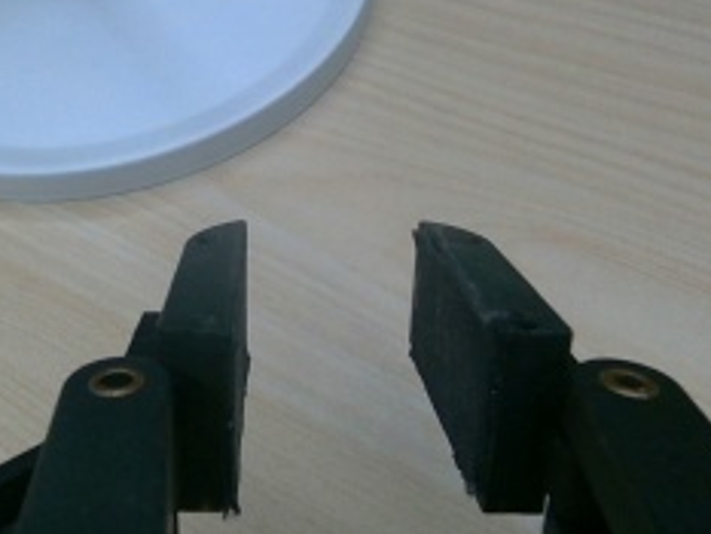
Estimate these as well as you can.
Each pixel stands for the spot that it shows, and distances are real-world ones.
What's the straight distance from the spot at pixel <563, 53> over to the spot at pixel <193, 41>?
5.0 inches

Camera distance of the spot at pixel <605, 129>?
8.6 inches

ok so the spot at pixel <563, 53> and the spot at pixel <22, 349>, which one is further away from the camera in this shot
The spot at pixel <563, 53>

